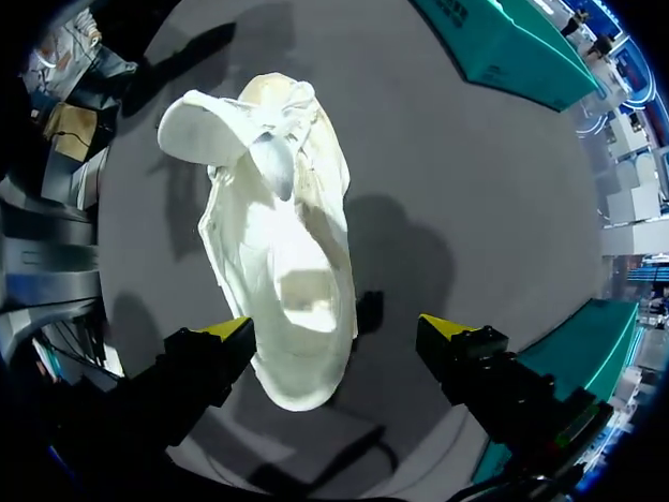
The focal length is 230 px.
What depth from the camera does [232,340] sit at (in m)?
0.08

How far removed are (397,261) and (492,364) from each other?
0.17 m

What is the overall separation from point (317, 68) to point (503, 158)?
0.28 meters

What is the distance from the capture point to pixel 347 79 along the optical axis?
0.22 meters

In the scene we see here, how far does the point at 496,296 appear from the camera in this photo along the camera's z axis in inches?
8.75

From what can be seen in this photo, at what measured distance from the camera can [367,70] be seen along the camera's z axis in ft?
0.74

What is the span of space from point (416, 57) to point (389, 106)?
0.408ft

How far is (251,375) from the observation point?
0.22 metres

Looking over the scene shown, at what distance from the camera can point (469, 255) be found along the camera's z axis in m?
0.22

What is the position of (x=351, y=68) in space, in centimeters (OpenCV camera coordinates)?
(2.1, -23.7, 22.5)

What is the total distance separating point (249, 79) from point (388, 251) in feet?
0.93

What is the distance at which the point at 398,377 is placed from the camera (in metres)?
0.22

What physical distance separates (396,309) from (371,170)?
14.6 cm

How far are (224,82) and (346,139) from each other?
0.20m

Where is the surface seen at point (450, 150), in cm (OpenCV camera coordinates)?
(13.8, -11.7, 22.4)

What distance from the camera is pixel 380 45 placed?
0.740 ft

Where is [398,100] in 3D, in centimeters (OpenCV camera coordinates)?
(7.8, -18.2, 22.5)

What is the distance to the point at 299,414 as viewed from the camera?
22.0 centimetres
